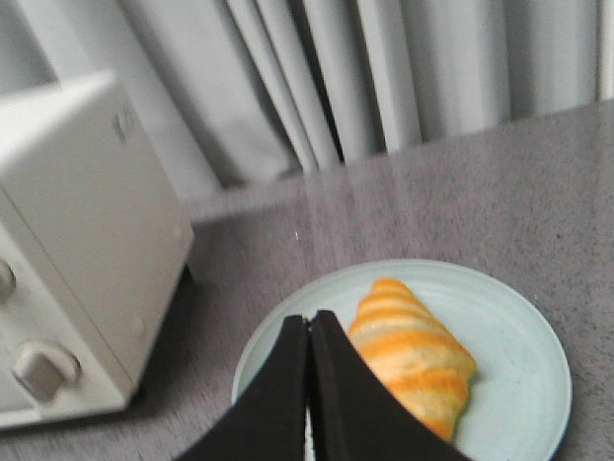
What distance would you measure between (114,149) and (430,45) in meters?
0.399

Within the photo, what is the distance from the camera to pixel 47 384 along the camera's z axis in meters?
0.296

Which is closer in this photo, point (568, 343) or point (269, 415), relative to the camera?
point (269, 415)

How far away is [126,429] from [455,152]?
0.454 metres

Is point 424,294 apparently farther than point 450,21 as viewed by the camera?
No

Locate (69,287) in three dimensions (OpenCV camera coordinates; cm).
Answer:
(-13.9, 3.3, 28.8)

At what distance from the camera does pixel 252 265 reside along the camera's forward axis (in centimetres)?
49.3

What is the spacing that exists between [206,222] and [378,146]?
24.9 centimetres

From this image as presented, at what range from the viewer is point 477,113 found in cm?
61.2

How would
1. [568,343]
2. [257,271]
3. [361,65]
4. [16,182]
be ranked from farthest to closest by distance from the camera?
[361,65] → [257,271] → [568,343] → [16,182]

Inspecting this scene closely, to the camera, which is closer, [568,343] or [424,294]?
[568,343]

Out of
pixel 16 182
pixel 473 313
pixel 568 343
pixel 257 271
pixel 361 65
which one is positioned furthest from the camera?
pixel 361 65

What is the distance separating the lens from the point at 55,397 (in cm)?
31.9

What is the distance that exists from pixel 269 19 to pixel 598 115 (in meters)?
0.402

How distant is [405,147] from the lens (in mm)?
631

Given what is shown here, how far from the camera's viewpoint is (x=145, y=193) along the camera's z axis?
0.404 metres

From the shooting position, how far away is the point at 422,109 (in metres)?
0.643

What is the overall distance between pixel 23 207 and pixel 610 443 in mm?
341

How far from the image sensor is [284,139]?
0.645m

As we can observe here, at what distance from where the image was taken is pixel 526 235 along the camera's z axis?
0.423 metres

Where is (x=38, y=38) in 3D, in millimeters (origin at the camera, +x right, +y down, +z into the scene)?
(-315, -225, 568)

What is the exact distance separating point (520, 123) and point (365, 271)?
1.138 ft

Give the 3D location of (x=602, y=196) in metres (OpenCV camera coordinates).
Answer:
(0.270, -0.031, 0.441)
